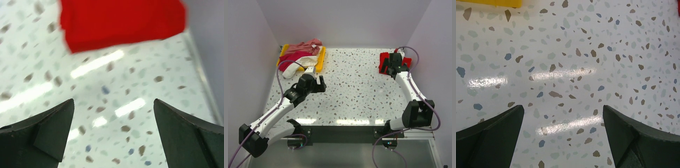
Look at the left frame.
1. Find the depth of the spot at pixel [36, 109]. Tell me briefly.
The spot at pixel [36, 109] sits 29.3 cm from the camera.
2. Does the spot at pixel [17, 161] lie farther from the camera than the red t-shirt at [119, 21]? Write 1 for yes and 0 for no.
0
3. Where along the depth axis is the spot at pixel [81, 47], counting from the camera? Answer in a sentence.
Seen from the camera, the spot at pixel [81, 47] lies at a depth of 28.5 cm.
